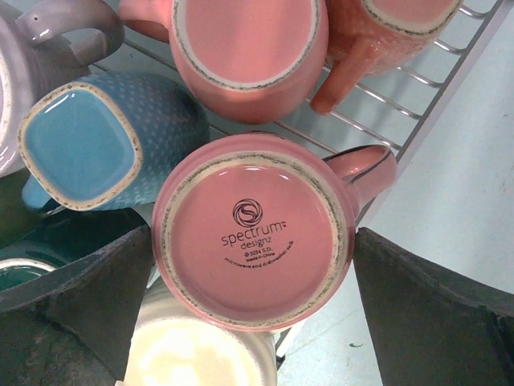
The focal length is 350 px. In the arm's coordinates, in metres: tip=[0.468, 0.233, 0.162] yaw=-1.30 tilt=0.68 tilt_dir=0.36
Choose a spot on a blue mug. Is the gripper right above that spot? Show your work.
Blue mug: pixel (116, 126)
Spot straight below the gripper: (251, 232)
Offset right in the picture ~ -0.056 m
Offset up in the picture ~ 0.045 m
Picture right, in the arm's axes = (cos(yaw), sin(yaw)) = (cos(-1.30), sin(-1.30)) = (0.267, -0.964)
Picture up, in the arm's axes = (-sin(yaw), cos(yaw)) = (0.964, 0.267)
Move = offset right * picture right + offset up * picture up = -0.056 * (0.267, -0.964) + 0.045 * (0.964, 0.267) = (0.028, 0.066) m
New position = tip + move = (0.468, 0.233) + (0.028, 0.066) = (0.496, 0.299) m
Length of the move = sqrt(0.028**2 + 0.066**2) = 0.072 m
Lined up (within 0.02 m)? 0.072 >= 0.02, so no
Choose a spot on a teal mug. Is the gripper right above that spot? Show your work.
Teal mug: pixel (71, 233)
Spot straight below the gripper: (251, 232)
Offset right in the picture ~ -0.109 m
Offset up in the picture ~ -0.018 m
Picture right, in the arm's axes = (cos(yaw), sin(yaw)) = (cos(-1.30), sin(-1.30)) = (0.267, -0.964)
Picture up, in the arm's axes = (-sin(yaw), cos(yaw)) = (0.964, 0.267)
Move = offset right * picture right + offset up * picture up = -0.109 * (0.267, -0.964) + (-0.018) * (0.964, 0.267) = (-0.046, 0.100) m
New position = tip + move = (0.468, 0.233) + (-0.046, 0.100) = (0.422, 0.333) m
Length of the move = sqrt((-0.046)**2 + 0.100**2) = 0.110 m
Lined up (within 0.02 m)? 0.110 >= 0.02, so no
